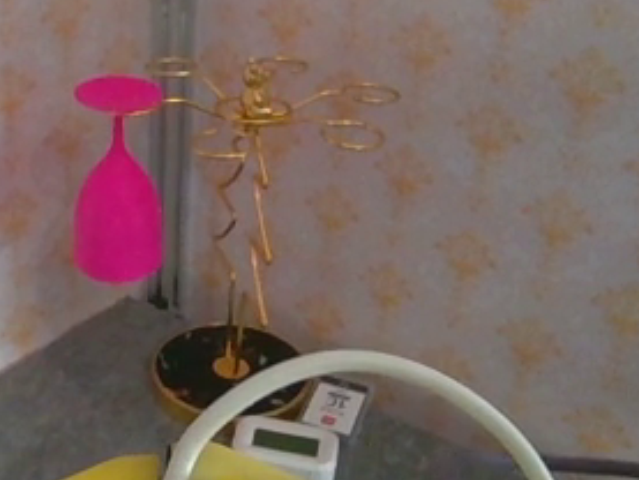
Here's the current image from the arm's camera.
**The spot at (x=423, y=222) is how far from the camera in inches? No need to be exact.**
35

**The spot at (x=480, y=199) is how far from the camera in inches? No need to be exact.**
33

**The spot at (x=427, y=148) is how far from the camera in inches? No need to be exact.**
33

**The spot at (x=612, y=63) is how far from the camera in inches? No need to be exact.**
29

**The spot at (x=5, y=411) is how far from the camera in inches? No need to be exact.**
33

